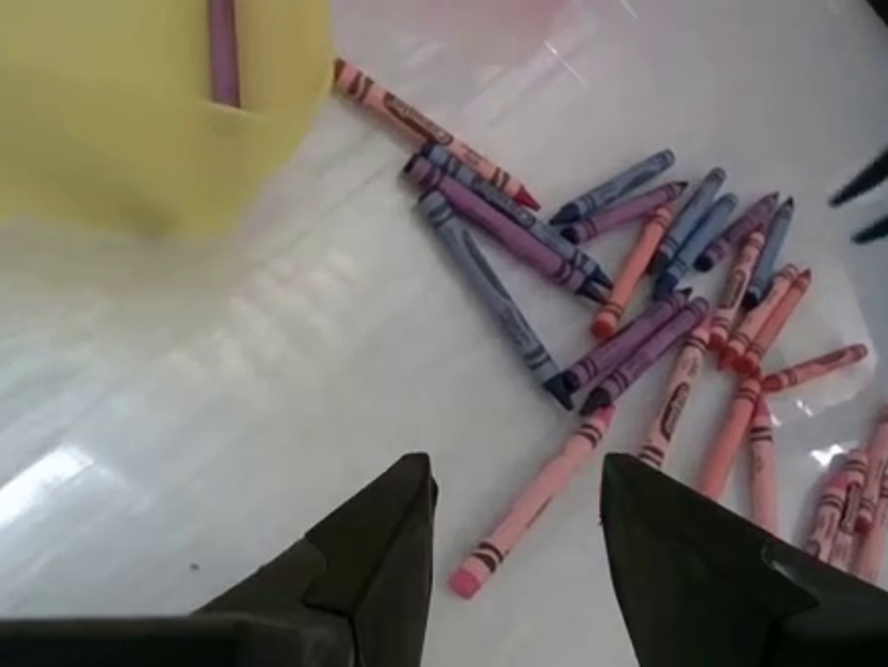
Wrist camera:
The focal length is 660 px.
Looking down the gripper's axis, the fingertips are behind the pink-red crayon at <480, 566> by 67 millimetres.
Only counting the approach direction, the bluish crayon at <435, 206> is forward of the fingertip plane by 146 millimetres.
The TCP reaches the blue crayon at <657, 163> after a tool-frame translation of 84 millimetres to the right, 43 millimetres up and 229 millimetres forward.
The left/right displacement of the bluish crayon at <435, 206> relative to the tool tip is 18 millimetres to the left.
In the left-right direction, the pink-red crayon at <480, 566> is displaced from the claw by 3 millimetres to the left.
